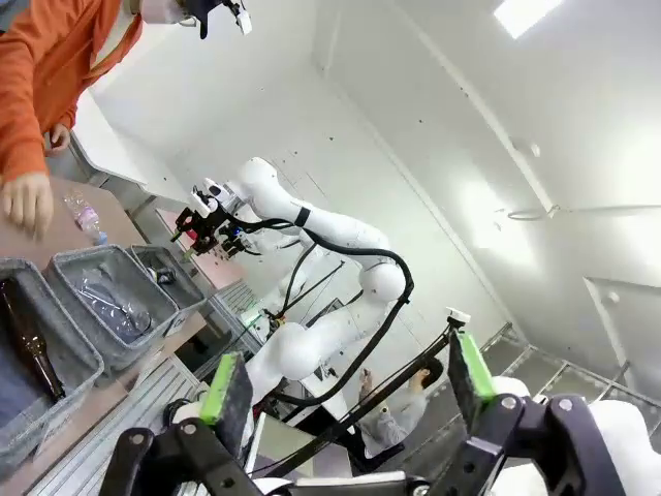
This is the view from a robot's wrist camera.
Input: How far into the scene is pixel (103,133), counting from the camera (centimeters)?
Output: Approximately 154.6 centimeters.
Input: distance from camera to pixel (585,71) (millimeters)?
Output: Approximately 1276 millimeters.
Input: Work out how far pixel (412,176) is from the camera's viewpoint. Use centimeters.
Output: Approximately 382.5 centimeters.
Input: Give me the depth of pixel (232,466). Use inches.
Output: Approximately 3.1 inches.
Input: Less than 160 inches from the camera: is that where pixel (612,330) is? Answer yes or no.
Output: Yes.
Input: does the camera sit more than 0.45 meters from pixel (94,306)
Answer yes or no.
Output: Yes.
